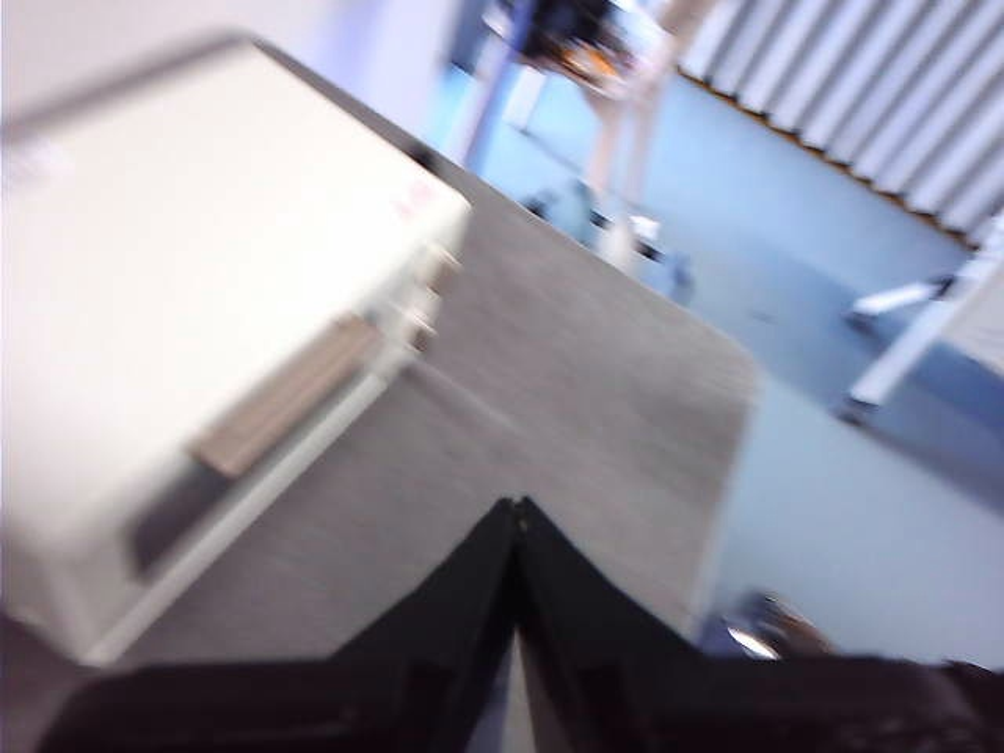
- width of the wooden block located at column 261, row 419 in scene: 1.1 inches
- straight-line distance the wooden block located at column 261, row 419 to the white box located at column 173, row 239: 5.0 inches
